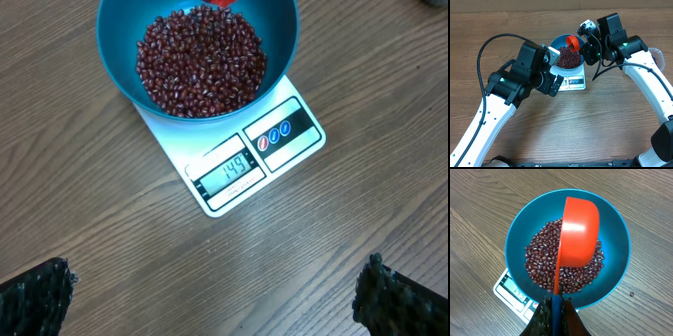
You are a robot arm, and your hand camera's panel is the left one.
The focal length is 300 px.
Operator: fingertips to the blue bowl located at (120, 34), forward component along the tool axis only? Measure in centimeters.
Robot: 23.1cm along the approach axis.
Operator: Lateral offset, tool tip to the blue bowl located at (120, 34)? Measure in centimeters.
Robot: For the blue bowl located at (120, 34): 9.1cm to the left.
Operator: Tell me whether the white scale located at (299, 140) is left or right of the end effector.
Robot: Right, I think.
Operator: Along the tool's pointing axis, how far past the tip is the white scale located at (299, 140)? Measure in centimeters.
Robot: About 23.0cm, forward only.
